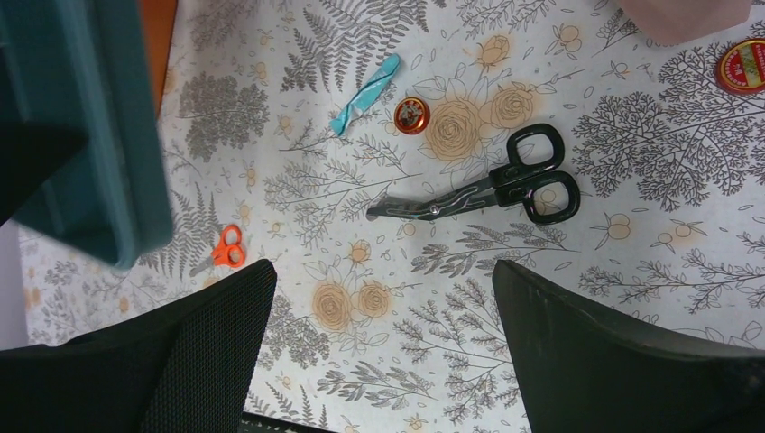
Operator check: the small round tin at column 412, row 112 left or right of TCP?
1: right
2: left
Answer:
1
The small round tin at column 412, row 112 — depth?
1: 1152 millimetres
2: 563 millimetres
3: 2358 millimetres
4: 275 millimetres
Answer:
4
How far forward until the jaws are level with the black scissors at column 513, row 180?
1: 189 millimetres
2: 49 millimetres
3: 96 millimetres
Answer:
3
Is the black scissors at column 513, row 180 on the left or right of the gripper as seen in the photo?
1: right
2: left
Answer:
1
